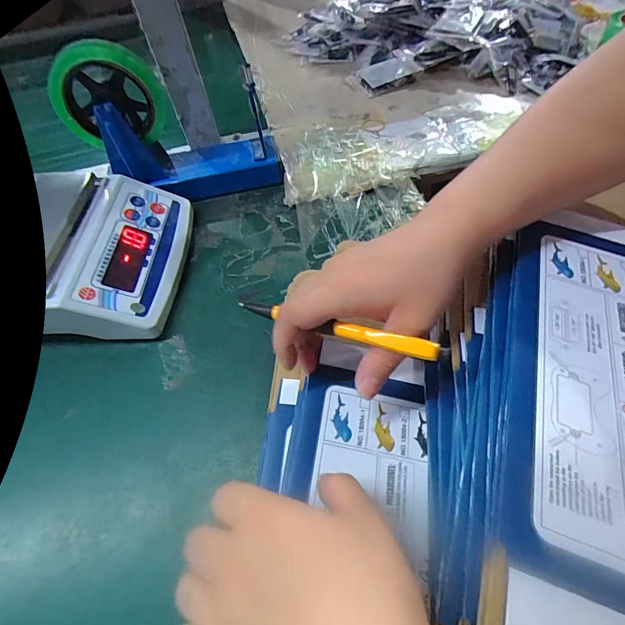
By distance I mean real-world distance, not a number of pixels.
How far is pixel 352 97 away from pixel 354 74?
0.229 feet

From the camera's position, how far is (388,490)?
8.46 inches

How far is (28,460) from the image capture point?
0.289 meters

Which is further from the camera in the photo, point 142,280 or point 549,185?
point 142,280

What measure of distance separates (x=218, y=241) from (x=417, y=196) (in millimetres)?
232

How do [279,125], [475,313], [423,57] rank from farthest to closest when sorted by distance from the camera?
[423,57] > [279,125] > [475,313]

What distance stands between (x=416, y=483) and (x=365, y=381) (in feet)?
0.224

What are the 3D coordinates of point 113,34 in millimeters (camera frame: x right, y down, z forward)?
(-199, -278, 374)

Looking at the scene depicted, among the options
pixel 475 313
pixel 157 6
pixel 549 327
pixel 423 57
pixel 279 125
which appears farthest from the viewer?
pixel 423 57

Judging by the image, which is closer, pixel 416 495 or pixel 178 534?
pixel 416 495

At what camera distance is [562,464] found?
0.162 m

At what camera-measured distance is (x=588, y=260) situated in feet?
0.762

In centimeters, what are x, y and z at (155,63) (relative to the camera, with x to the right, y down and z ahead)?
(-16.4, -26.0, 39.0)

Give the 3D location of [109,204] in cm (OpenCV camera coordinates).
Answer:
(-19.8, -10.6, 36.5)

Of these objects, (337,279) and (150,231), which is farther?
(150,231)

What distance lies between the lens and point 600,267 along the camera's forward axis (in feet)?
0.753

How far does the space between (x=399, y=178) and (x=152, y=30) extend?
0.294 m

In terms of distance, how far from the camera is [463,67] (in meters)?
0.554

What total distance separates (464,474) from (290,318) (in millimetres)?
115

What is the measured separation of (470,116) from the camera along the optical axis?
49.7 centimetres

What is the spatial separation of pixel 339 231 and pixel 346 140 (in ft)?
0.481

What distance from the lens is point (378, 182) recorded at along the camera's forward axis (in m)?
0.435

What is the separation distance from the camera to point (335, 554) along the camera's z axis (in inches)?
5.21
